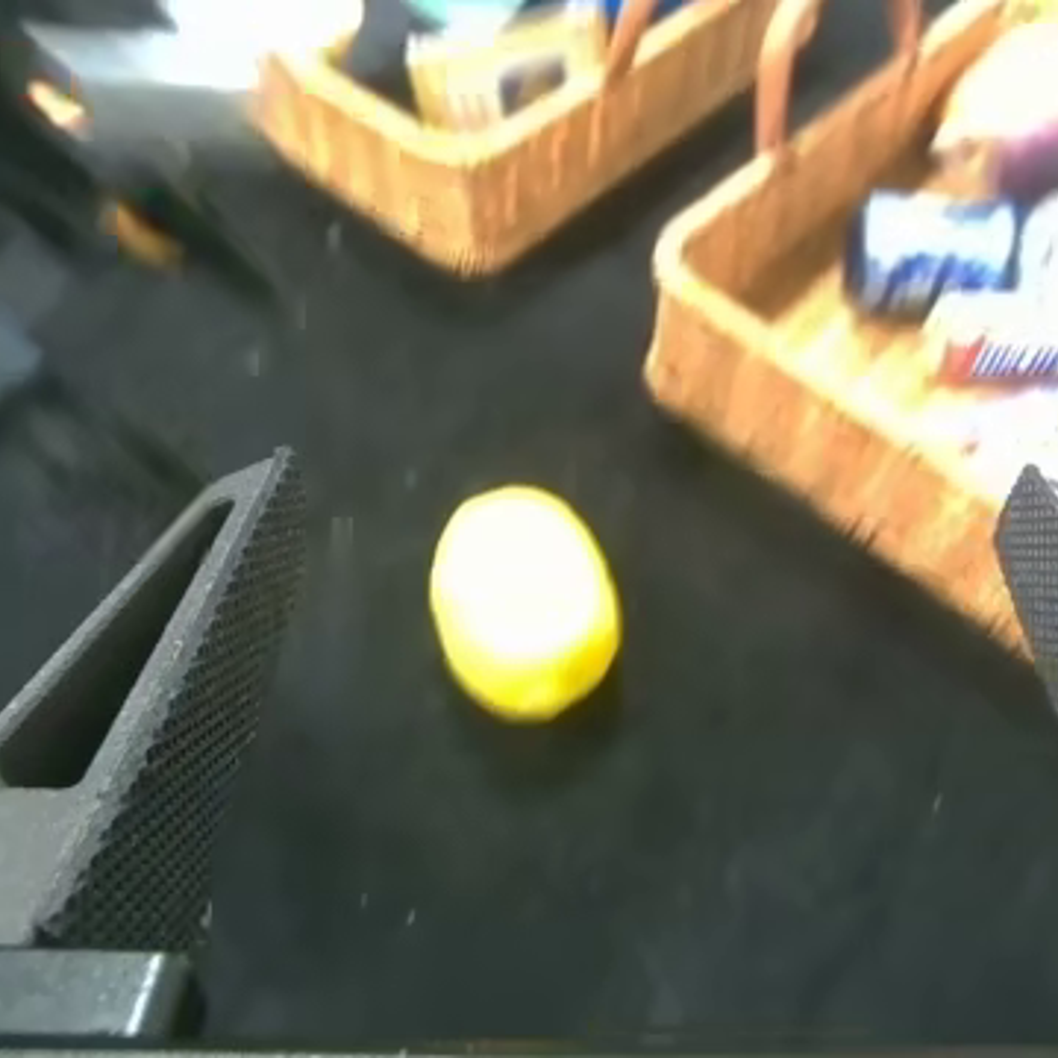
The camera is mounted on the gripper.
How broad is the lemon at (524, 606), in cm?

Close to 6.0 cm.

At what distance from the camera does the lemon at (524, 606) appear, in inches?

The lemon at (524, 606) sits about 12.5 in away.

